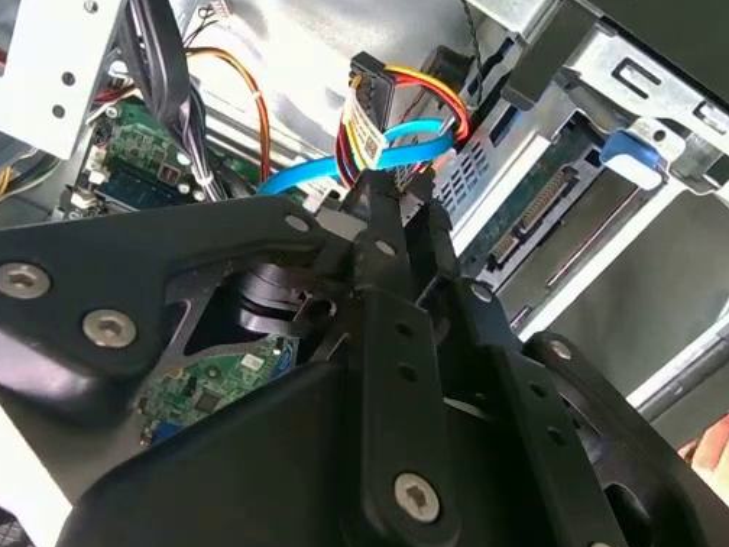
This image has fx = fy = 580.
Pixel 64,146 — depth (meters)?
Around 0.154 m.
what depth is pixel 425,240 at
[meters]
Around 0.140 m.
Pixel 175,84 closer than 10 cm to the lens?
No.
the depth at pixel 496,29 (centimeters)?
Around 25.5 cm.
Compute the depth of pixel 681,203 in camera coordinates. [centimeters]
Around 24.1 cm.
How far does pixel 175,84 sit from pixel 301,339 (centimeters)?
Around 11.7 cm.
